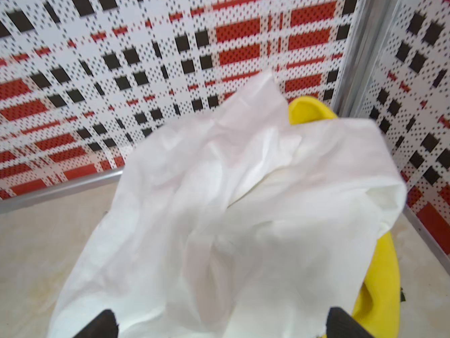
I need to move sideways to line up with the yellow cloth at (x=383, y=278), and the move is 11.0 cm right.
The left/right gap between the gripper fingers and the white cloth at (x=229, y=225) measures 0.6 cm right.
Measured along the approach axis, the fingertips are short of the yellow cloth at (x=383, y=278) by 5.1 cm.
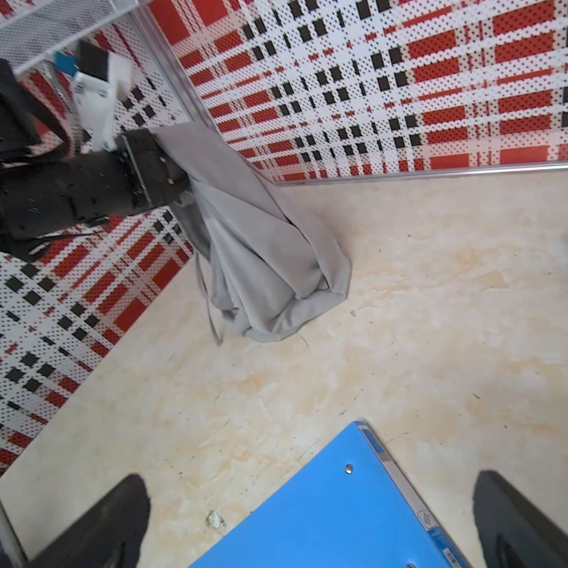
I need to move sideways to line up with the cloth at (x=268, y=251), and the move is 5.1 cm left.
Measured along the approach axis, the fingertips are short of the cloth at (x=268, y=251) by 34.6 cm.
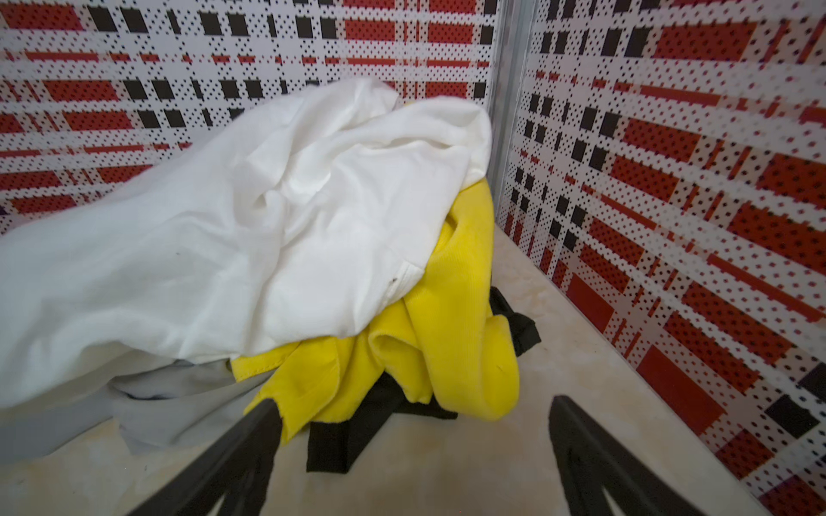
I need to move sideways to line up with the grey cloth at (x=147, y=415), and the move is 17.6 cm left.
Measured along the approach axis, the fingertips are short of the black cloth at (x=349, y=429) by 6.5 cm.
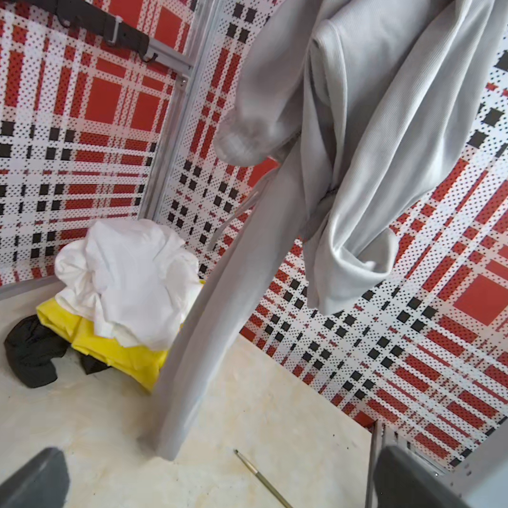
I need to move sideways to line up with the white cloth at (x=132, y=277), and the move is 13.1 cm left.
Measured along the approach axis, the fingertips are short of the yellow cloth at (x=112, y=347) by 34.5 cm.
